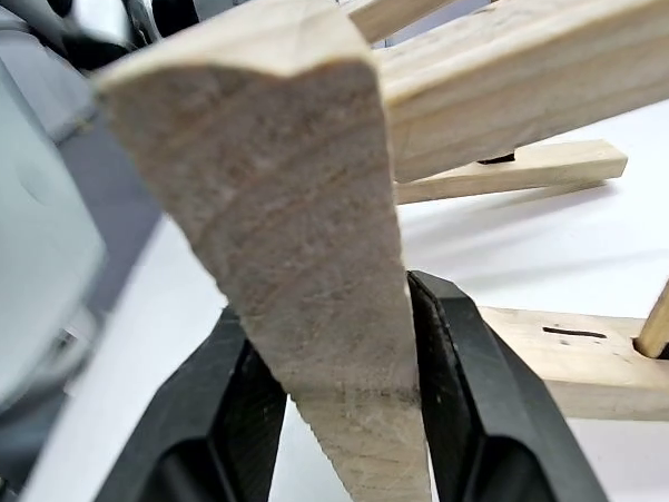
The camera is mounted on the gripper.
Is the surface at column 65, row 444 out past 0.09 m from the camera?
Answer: yep
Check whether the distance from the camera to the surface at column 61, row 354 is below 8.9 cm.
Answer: nope
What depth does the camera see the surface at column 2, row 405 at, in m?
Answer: 0.184 m
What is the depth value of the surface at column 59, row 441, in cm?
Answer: 19.1 cm
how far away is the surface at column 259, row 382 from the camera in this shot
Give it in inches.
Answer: 2.5 in
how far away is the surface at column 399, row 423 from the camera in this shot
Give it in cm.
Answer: 7.5 cm
